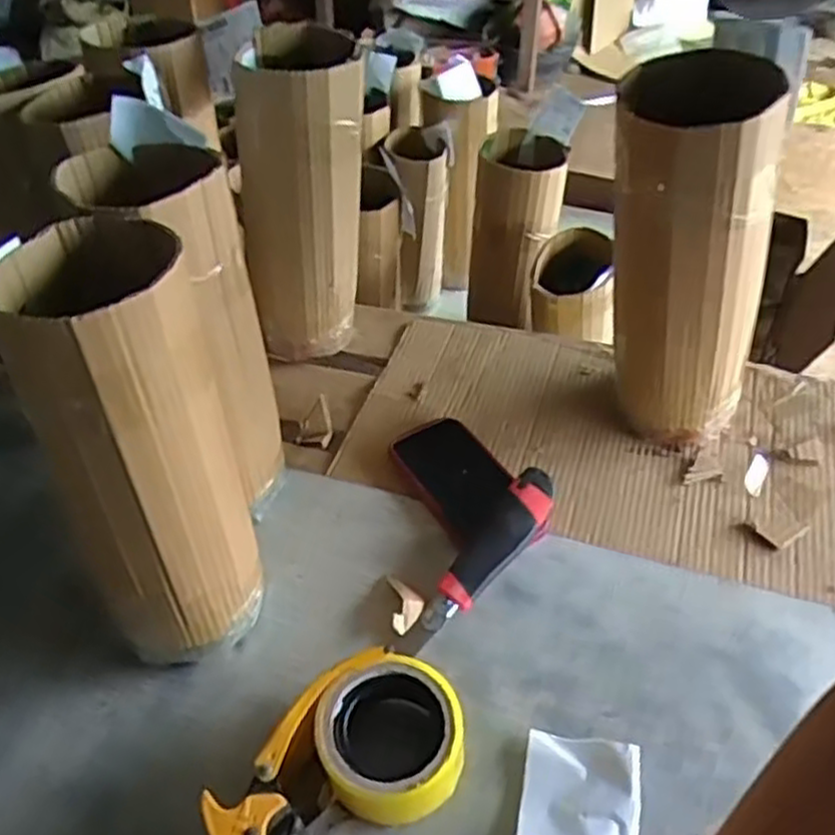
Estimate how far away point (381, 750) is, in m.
0.488
